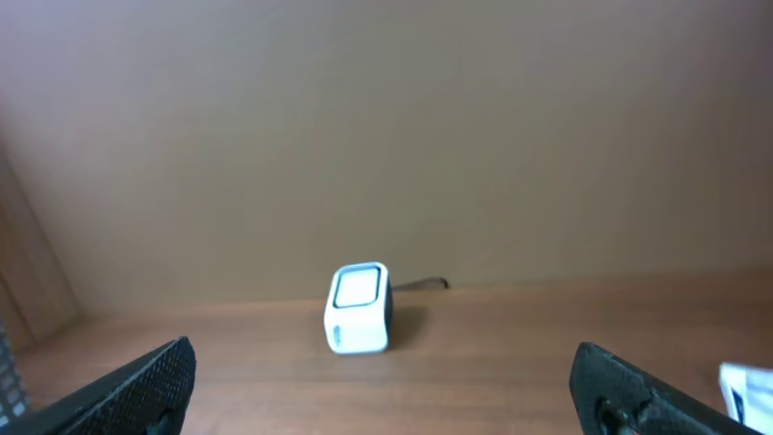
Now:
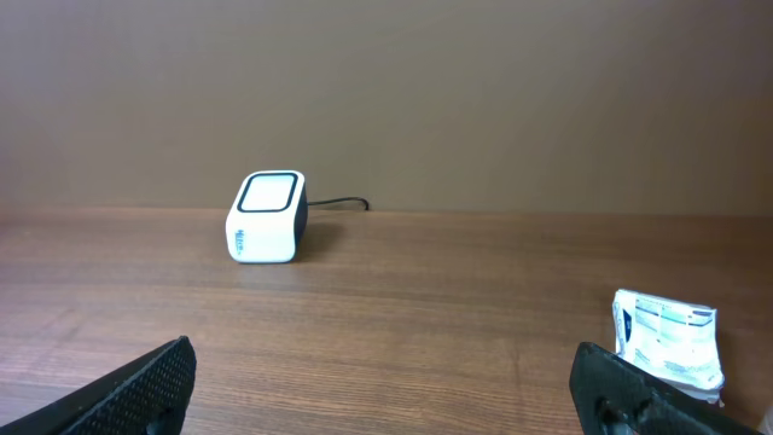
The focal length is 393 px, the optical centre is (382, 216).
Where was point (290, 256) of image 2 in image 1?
[383, 346]
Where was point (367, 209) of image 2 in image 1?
[447, 287]
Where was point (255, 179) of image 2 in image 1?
[344, 274]
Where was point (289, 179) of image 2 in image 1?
[374, 272]
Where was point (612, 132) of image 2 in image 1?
[685, 190]
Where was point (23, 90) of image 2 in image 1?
[156, 217]
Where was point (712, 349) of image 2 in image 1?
out of view
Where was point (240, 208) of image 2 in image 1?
[335, 304]
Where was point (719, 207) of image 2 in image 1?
out of view
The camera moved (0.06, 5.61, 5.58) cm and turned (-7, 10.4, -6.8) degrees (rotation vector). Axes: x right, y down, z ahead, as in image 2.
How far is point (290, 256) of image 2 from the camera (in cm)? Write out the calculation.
Match in image 1: (383, 346)
Lens distortion: small
Corrected for the turn = (383, 346) rotated by (7, -10.4, 6.8) degrees = (300, 292)
Shift in y = 292 − 256 = 36 px
Pixels from centre = 292 − 216 = 76 px
Depth = (focal length × move down − pixels from centre × move ahead) ÷ shift = (393 × 5.61 − 76 × 5.58) ÷ 36 = (2204.73 − 424.08) ÷ 36 = 1780.65 ÷ 36 = 49.5 cm
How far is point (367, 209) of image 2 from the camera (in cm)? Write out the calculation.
Match in image 1: (447, 287)
Lens distortion: small
Corrected for the turn = (447, 287) rotated by (7, -10.4, 6.8) degrees = (369, 241)
Shift in y = 241 − 209 = 32 px
Pixels from centre = 241 − 216 = 25 px
Depth = (focal length × move down − pixels from centre × move ahead) ÷ shift = (393 × 5.61 − 25 × 5.58) ÷ 32 = (2204.73 − 139.5) ÷ 32 = 2065.23 ÷ 32 = 64.5 cm
